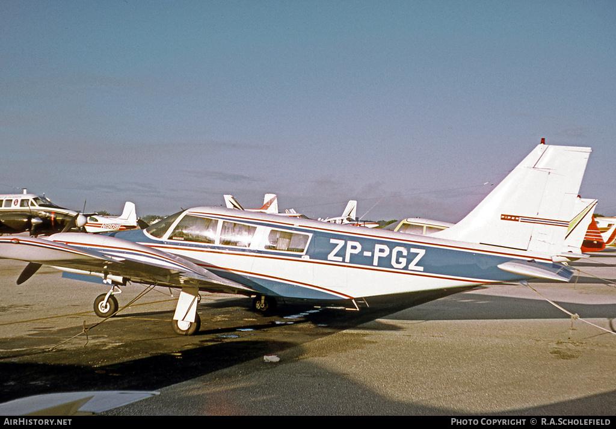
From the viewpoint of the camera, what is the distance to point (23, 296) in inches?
438

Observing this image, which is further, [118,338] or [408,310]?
[408,310]

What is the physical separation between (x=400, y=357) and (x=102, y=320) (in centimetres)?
596

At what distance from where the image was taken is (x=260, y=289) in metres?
8.27

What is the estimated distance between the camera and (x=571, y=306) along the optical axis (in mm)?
11719

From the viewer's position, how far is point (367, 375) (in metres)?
5.71

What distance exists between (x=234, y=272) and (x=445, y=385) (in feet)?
14.8

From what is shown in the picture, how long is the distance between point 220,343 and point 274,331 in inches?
54.3

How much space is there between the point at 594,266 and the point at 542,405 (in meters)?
25.6

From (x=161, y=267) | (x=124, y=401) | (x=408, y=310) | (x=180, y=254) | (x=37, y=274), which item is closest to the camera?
(x=124, y=401)

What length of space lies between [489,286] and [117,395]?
1484 cm

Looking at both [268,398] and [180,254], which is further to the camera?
[180,254]

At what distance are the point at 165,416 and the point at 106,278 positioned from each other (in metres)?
5.34

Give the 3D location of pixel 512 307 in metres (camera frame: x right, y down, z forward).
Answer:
(5.64, 2.57, 11.62)

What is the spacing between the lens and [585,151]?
7.36 meters

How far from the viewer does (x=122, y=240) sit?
25.0ft

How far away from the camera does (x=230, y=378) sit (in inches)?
215

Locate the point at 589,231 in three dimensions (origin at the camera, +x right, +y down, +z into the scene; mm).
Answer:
(15738, 976, 23625)

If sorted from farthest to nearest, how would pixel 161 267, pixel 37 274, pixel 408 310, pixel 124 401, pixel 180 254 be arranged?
1. pixel 37 274
2. pixel 408 310
3. pixel 180 254
4. pixel 161 267
5. pixel 124 401

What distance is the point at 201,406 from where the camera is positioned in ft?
14.8

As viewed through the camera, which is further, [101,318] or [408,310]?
[408,310]

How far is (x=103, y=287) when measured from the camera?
45.2 ft

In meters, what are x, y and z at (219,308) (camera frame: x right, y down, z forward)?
(-2.27, 2.40, 10.78)
